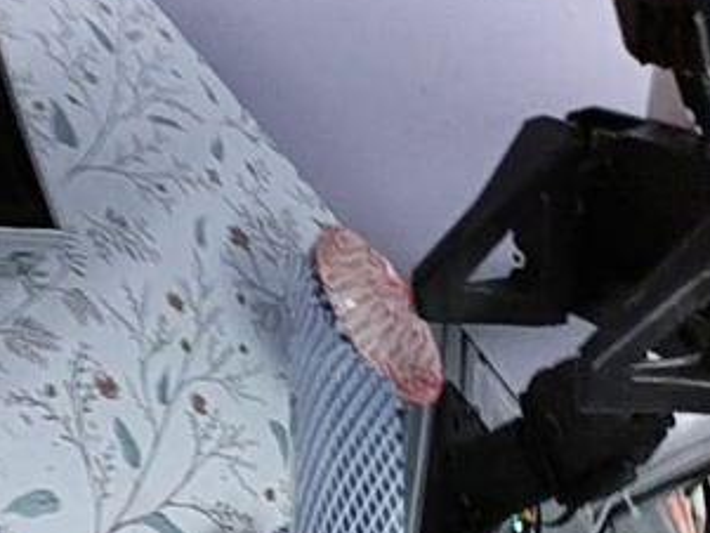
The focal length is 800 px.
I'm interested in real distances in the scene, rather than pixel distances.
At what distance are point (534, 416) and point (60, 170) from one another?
1.064 ft

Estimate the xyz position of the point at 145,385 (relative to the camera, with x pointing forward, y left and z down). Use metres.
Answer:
(0.345, 0.093, 0.053)

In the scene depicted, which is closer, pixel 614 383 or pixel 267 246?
pixel 614 383

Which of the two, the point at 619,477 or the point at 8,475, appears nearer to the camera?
the point at 8,475

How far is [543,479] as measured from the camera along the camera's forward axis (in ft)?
1.628

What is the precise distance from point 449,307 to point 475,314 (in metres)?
0.012

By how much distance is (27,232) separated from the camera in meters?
0.287

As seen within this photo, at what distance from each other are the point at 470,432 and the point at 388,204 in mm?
207

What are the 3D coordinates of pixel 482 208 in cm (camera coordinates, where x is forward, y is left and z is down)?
(22.5, -3.6, -1.6)

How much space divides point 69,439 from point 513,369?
0.546 m

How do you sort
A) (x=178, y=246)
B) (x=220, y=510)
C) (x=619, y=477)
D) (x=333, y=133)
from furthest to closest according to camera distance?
(x=333, y=133) > (x=619, y=477) > (x=178, y=246) > (x=220, y=510)

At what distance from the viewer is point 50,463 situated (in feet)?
0.911

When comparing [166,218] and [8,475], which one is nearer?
[8,475]

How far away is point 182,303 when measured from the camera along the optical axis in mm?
404

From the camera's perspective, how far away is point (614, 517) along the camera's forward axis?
785 millimetres

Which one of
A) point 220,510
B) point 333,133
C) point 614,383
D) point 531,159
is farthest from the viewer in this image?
point 333,133

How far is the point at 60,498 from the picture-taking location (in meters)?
0.272

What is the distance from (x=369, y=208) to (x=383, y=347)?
220 millimetres

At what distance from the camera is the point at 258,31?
63.6cm

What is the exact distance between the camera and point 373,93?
0.646 metres

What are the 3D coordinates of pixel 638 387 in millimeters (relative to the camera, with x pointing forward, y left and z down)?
(180, -67, 28)

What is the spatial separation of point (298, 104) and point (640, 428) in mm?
375

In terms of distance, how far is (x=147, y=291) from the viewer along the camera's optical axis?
383 mm
